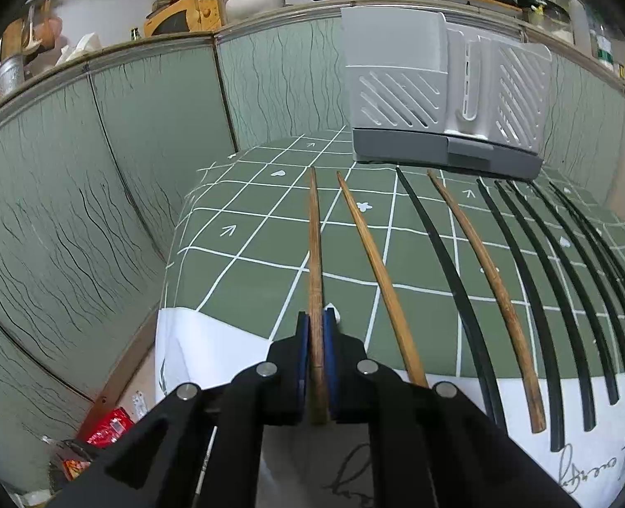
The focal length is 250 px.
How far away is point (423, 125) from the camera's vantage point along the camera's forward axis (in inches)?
8.83

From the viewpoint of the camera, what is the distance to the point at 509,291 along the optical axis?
0.121 metres

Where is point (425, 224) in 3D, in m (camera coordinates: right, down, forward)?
(0.083, -0.022, 0.173)

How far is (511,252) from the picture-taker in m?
0.142

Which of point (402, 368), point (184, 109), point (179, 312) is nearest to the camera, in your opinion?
point (402, 368)

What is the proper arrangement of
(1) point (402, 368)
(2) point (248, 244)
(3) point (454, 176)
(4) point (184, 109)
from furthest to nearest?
(4) point (184, 109)
(3) point (454, 176)
(2) point (248, 244)
(1) point (402, 368)

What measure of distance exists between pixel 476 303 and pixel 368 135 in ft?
0.643

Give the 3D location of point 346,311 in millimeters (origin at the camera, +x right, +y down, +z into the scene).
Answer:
(18, 30, 132)

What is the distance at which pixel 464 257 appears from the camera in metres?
0.146

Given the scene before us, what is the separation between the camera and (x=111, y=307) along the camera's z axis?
467mm

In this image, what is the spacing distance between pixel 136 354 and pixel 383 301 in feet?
2.350

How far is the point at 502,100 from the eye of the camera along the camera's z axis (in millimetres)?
174

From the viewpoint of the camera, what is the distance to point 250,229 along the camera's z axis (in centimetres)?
19.3

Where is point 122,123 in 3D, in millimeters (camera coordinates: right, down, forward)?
(-442, -308, 409)

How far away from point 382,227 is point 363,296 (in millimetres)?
62

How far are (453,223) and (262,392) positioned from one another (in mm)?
173

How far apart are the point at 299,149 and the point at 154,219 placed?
48.0 centimetres

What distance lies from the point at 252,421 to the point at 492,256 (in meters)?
0.170

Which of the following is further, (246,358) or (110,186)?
(110,186)

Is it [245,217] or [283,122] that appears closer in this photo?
[245,217]

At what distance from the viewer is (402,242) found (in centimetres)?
16.4

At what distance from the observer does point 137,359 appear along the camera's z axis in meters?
0.544

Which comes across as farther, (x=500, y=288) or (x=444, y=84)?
(x=444, y=84)
